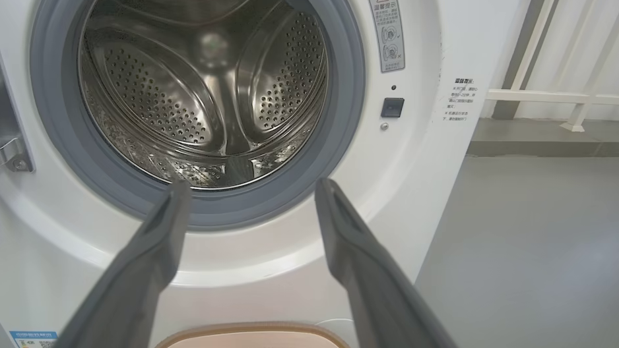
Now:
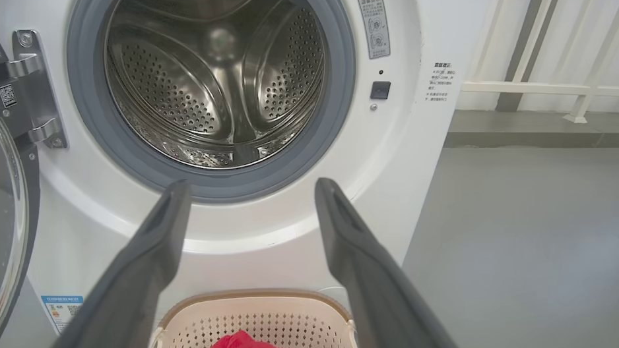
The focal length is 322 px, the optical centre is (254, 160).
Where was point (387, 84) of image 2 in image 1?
[400, 100]
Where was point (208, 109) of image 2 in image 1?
[199, 118]
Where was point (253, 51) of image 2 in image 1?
[247, 58]
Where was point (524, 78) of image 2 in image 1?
[522, 86]
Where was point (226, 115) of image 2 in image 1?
[218, 124]
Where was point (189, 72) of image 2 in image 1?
[178, 79]
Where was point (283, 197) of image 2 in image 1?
[281, 224]
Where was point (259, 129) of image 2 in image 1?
[253, 140]
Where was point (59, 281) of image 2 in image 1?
[27, 317]
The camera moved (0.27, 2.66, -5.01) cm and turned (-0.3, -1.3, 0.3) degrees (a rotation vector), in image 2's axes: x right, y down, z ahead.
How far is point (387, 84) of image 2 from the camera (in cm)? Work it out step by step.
Same point in image 1: (400, 100)
Lens distortion: small
Corrected for the turn = (400, 100) rotated by (0.3, 1.3, -0.3) degrees = (409, 97)
Shift in x = 409 - 387 = 22 px
Pixels from centre = 409 - 254 = 155 px
Depth = (focal length · move right - pixels from centre · move ahead) / shift = (322 · 0.27 - 155 · (-5.01)) / 22 = (86.94 - (-776.55)) / 22 = 863.49 / 22 = 39.2 cm
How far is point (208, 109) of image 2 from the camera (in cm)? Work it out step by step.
Same point in image 1: (199, 118)
Lens distortion: small
Corrected for the turn = (199, 118) rotated by (0.3, 1.3, -0.3) degrees = (206, 117)
Shift in y = 117 - 109 = 8 px, too small to triangulate
Depth by eye ≈ 76.6 cm
